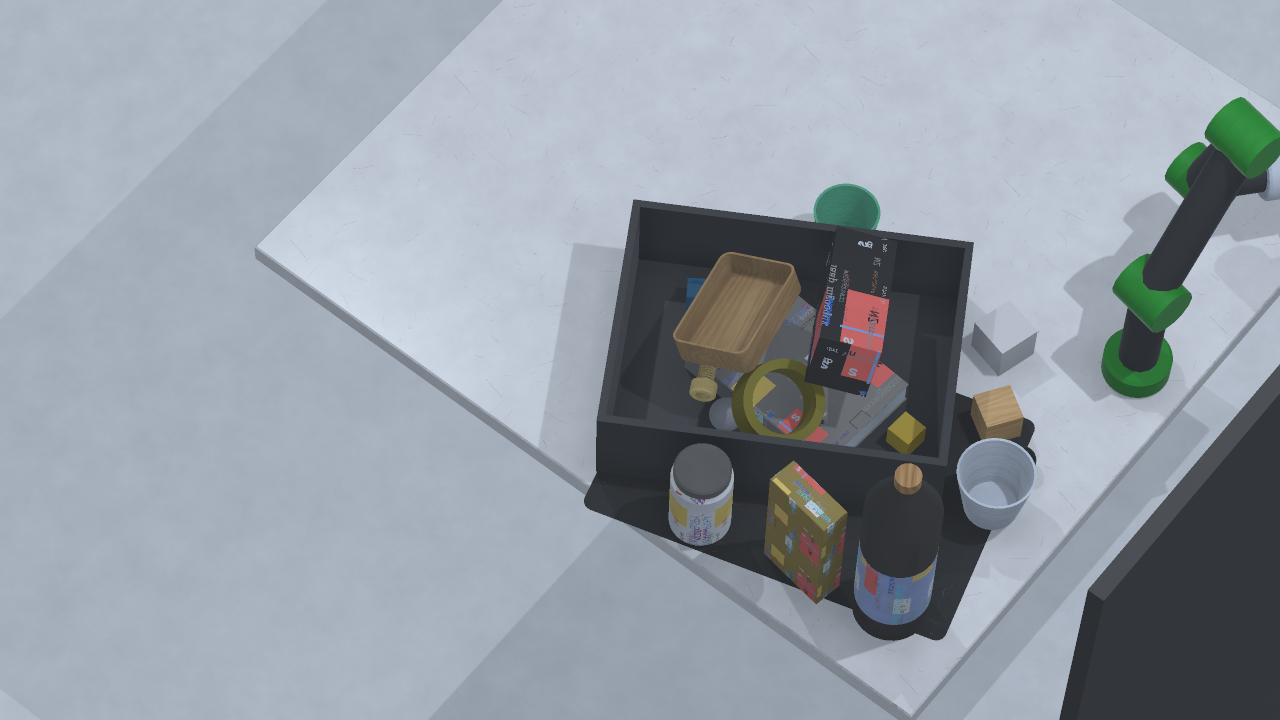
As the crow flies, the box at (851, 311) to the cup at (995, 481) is 0.27 metres.
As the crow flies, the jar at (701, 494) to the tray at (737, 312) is 0.26 metres.
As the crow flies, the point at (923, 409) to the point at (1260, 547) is 0.45 metres.
